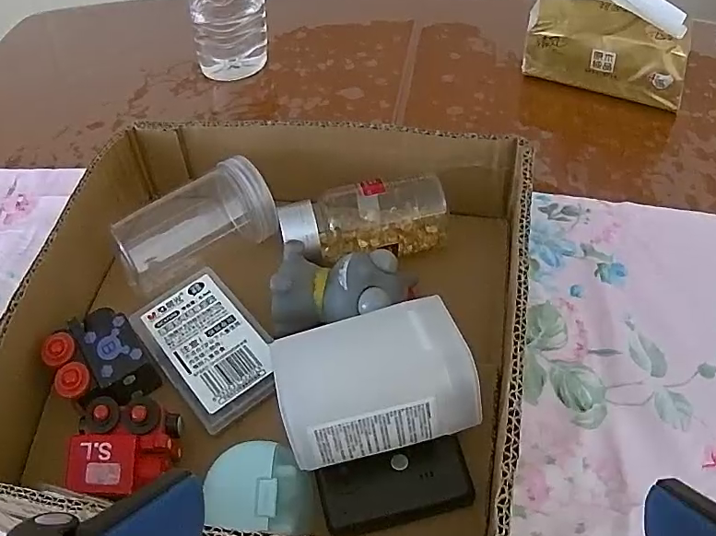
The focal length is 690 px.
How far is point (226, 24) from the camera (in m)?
0.494
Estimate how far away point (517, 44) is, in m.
0.570
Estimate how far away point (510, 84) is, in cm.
53.1
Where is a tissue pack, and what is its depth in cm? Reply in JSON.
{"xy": [595, 44], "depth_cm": 49.0}
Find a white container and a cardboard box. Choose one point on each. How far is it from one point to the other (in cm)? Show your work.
White container: pixel (381, 381), depth ≈ 28.1 cm
Cardboard box: pixel (1, 439), depth ≈ 29.0 cm
Difference across the image ≈ 19.6 cm
Depth difference = 29.0 − 28.1 = 0.9 cm
Straight-line distance = √(difference across the image² + depth difference²) = √(19.6² + 0.9²) = 19.6 cm
